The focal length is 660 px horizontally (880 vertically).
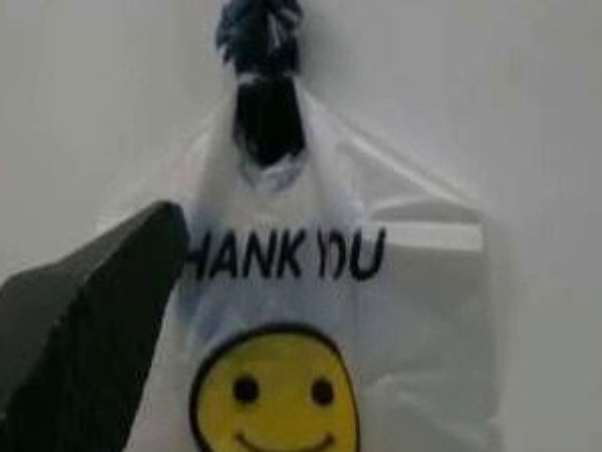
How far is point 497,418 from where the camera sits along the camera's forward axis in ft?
1.30

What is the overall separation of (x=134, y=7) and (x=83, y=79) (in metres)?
0.06

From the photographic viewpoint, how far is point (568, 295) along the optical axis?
37.9cm

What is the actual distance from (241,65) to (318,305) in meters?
0.13

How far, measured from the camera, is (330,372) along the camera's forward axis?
0.44 m

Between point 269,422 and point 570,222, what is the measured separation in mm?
221

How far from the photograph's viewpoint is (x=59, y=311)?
0.292 feet

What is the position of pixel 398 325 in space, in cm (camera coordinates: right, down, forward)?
(6.2, 4.6, 40.5)

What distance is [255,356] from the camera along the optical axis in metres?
0.46

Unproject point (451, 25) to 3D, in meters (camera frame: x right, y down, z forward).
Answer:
(0.096, -0.095, 0.406)

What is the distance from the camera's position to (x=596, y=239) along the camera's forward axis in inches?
14.64

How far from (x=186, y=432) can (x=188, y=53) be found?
20.2cm

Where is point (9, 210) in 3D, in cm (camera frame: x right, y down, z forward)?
(-23.0, -0.9, 55.7)

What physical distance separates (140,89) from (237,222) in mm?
112

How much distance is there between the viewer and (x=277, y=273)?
17.91 inches

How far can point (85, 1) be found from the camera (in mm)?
522

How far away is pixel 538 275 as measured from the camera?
386 mm

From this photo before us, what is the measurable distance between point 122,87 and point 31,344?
1.459 feet
